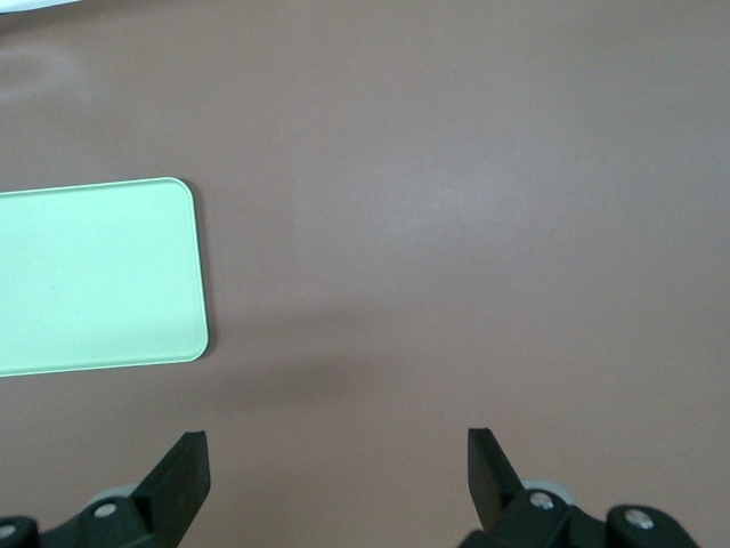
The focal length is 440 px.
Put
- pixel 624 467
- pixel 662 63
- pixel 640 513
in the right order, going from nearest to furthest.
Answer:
1. pixel 640 513
2. pixel 662 63
3. pixel 624 467

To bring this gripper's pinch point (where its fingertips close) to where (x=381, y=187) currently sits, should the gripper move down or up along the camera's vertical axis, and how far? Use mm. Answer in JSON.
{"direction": "up", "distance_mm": 184}

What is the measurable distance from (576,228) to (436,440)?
36.5 centimetres

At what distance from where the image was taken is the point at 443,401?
25.30 inches

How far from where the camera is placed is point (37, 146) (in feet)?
2.065

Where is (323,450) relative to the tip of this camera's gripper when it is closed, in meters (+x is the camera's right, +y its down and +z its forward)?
(-0.055, 0.199, 0.488)

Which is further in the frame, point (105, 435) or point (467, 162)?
point (105, 435)

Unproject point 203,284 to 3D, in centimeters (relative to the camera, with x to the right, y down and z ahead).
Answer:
(-23.8, 1.3, 63.8)

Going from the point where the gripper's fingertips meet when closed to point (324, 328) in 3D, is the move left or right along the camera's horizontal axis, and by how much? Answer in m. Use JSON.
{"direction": "left", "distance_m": 0.052}

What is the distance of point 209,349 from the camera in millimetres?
645

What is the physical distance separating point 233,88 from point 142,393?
0.463 m

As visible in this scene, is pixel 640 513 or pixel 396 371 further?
pixel 396 371

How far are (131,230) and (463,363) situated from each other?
20.32 inches

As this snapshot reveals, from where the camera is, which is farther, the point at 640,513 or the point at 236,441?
the point at 236,441

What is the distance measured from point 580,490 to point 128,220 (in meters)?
0.769

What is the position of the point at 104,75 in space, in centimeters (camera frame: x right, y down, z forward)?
(-37.4, -28.4, 62.0)

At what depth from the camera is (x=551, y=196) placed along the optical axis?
618 mm

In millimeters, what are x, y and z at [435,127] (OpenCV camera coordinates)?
(94, -207, 615)

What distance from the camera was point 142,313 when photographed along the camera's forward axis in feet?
2.101

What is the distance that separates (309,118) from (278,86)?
6.2cm

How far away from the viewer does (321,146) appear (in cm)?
62.1

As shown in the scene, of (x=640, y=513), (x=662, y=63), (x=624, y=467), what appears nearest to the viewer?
(x=640, y=513)

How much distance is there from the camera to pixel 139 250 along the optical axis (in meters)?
0.634

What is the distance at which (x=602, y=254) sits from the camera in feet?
2.040

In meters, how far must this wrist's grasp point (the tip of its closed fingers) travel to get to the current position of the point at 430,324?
0.482

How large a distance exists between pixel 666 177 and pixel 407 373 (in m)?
0.457

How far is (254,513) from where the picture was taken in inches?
26.05
